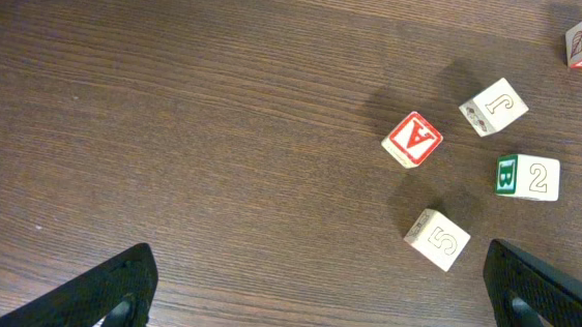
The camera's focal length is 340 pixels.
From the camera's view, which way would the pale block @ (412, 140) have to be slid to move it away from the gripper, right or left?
Right
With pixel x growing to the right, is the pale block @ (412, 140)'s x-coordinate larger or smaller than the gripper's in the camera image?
Larger
